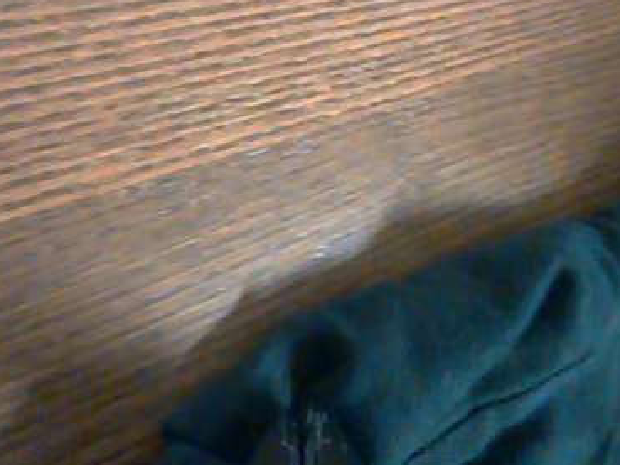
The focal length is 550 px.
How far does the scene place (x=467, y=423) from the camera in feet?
0.398

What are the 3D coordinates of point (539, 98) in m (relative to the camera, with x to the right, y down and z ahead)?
(0.060, -0.035, 0.143)

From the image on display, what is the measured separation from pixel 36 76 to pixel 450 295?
0.091m

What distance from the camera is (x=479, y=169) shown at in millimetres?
132

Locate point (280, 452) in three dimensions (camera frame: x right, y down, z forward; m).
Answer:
(-0.004, 0.030, 0.075)

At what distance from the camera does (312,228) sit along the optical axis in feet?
0.360

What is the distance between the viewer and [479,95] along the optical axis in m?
0.133

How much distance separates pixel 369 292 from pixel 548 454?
62mm

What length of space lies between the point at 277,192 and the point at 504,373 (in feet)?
0.221

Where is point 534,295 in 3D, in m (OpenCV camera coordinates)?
(0.053, 0.015, 0.128)

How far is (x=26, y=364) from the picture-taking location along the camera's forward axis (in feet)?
0.278

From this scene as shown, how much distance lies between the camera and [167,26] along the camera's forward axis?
0.322 ft

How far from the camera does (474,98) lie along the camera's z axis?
0.434 feet

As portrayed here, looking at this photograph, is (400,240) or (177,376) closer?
(177,376)

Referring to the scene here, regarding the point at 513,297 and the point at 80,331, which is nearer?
the point at 80,331

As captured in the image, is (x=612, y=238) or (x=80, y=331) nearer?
(x=80, y=331)

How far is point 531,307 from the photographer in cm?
12.8

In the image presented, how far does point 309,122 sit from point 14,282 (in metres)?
0.061

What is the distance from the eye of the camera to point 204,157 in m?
0.100

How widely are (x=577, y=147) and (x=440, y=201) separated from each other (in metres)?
0.052

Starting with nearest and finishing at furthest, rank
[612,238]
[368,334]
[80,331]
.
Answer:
[80,331] → [368,334] → [612,238]

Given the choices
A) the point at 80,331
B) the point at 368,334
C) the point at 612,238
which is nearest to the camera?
the point at 80,331

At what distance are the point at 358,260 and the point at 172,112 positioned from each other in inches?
1.85
